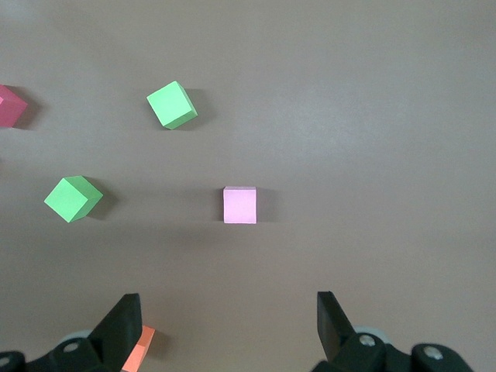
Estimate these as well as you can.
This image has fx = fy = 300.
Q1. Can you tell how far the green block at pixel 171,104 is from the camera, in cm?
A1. 53.3 cm.

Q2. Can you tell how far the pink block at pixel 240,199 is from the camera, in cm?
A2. 54.7 cm.

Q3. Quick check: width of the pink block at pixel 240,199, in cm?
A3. 5.8 cm.

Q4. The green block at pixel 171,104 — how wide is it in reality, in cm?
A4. 6.4 cm.

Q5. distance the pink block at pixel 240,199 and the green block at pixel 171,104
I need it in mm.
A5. 210 mm.

